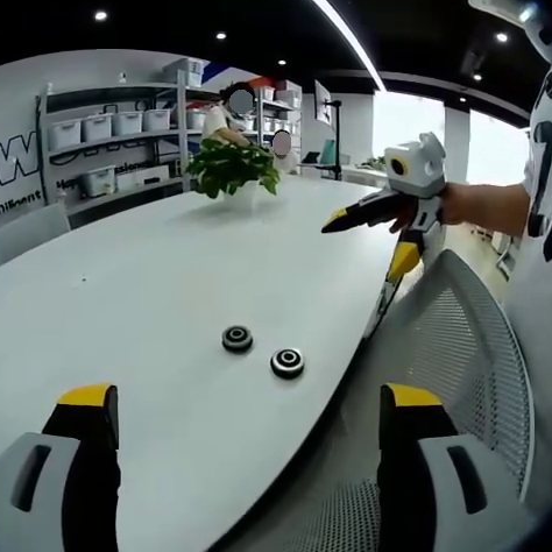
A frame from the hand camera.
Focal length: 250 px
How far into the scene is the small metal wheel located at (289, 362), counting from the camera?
Looks like 29.8 cm.

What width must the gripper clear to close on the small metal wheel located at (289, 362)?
Somewhere near 4.3 cm.

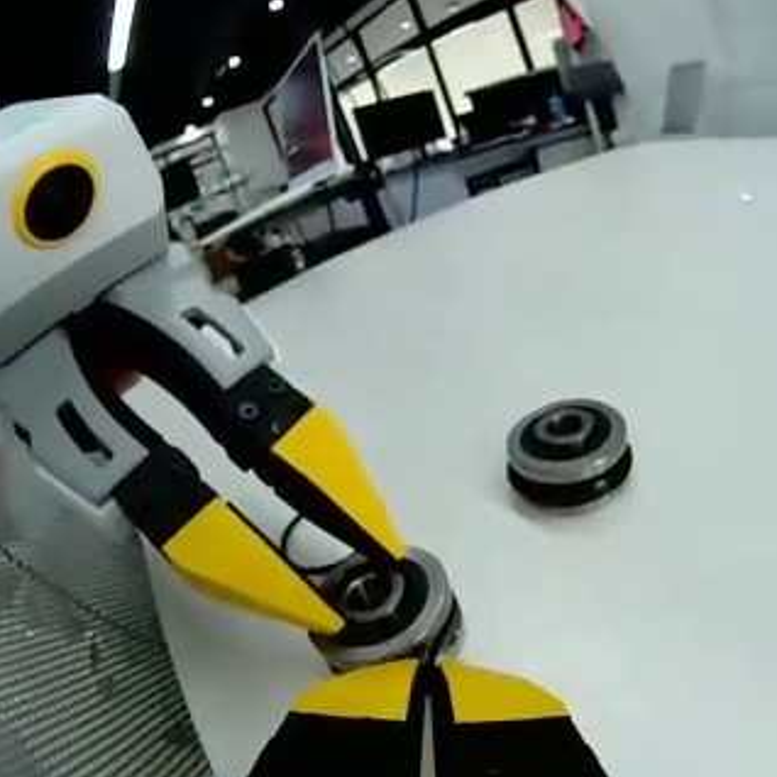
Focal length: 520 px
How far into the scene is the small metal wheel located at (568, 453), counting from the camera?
Looks like 16.0 cm.

